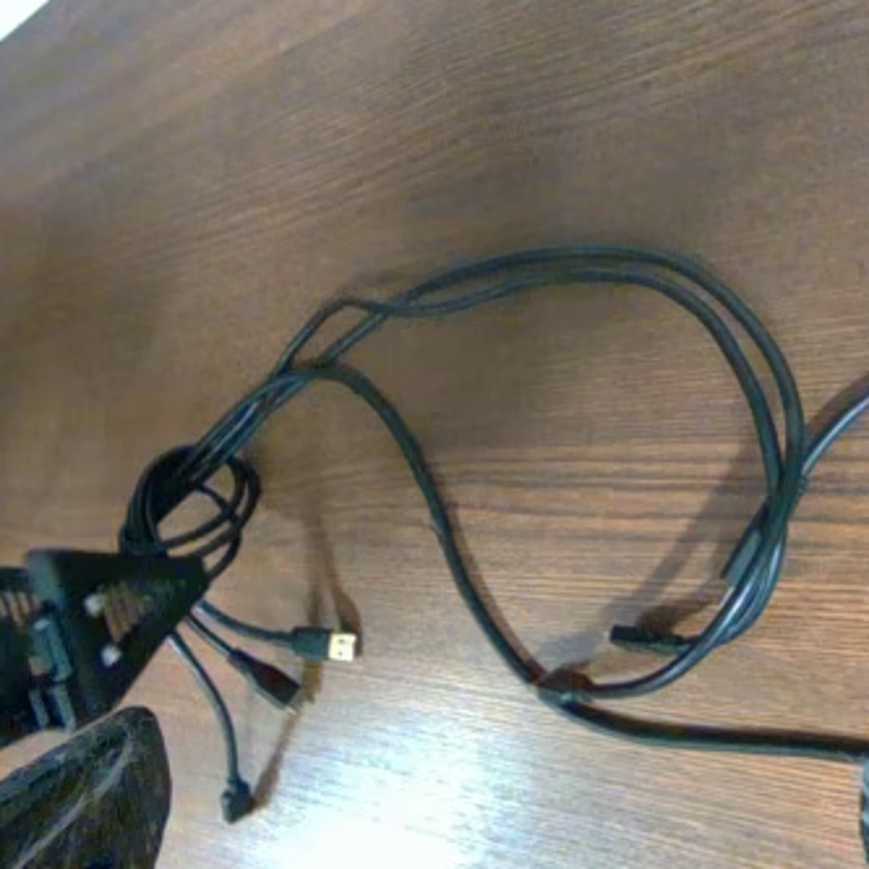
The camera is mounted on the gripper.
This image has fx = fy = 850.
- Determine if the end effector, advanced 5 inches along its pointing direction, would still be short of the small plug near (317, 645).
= Yes
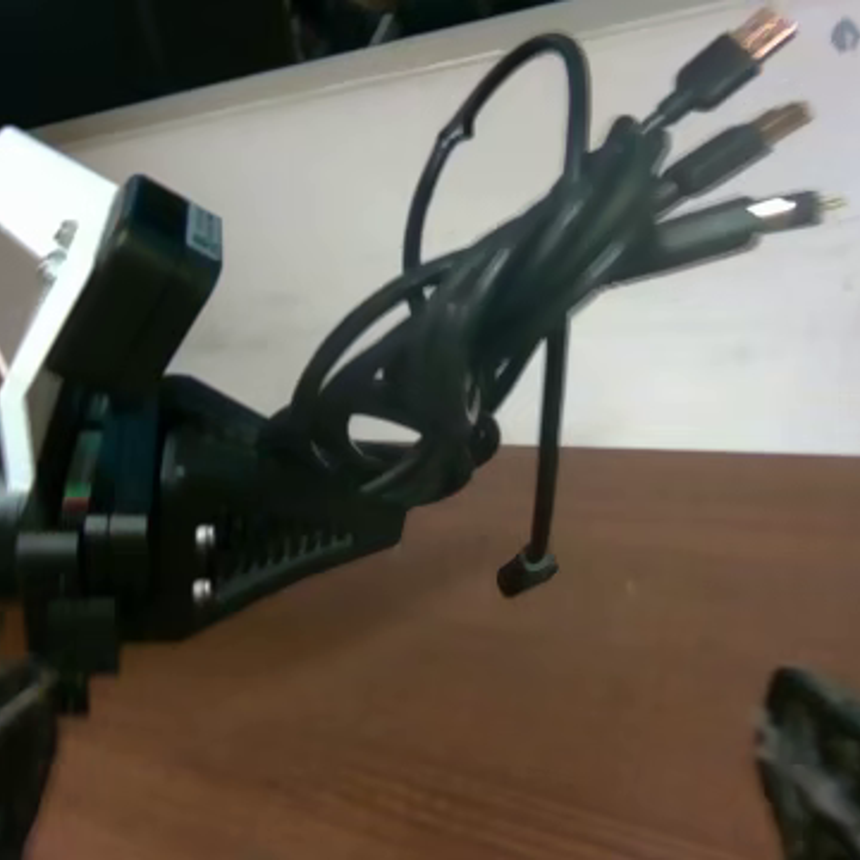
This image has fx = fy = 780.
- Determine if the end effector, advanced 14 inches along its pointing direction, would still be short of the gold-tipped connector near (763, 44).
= No
